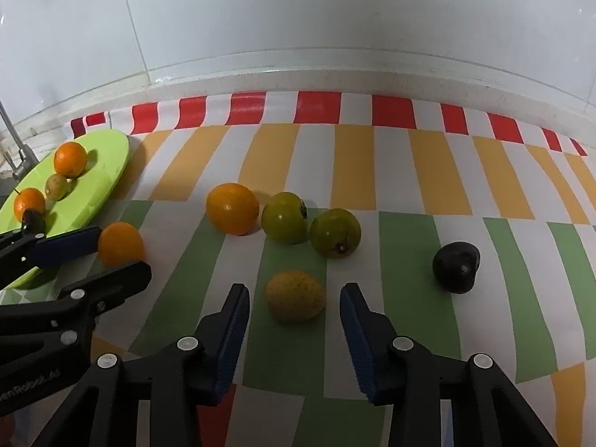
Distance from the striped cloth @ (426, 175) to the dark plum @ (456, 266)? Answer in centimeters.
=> approx. 9.6cm
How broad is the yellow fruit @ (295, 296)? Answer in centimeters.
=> approx. 2.8cm
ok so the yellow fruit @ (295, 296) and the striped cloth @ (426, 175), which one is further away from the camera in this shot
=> the striped cloth
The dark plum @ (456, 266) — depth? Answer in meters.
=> approx. 0.125m
